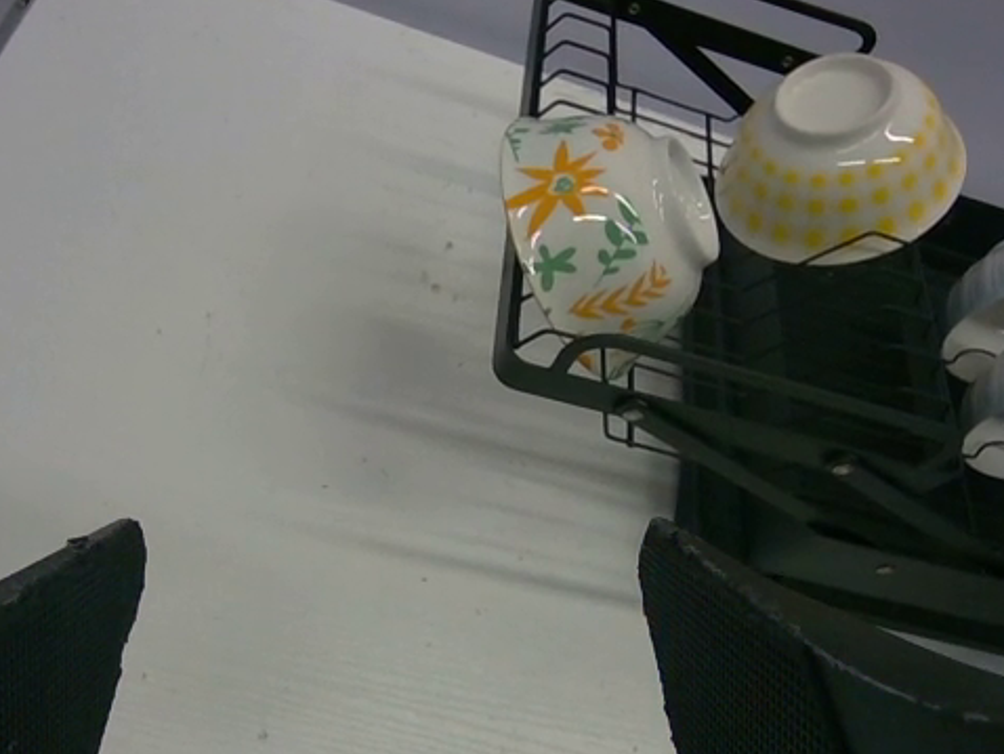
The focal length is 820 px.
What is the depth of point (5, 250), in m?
0.460
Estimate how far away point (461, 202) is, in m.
0.560
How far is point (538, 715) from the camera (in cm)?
41.9
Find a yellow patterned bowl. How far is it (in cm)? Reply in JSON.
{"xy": [849, 152], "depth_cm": 38.3}
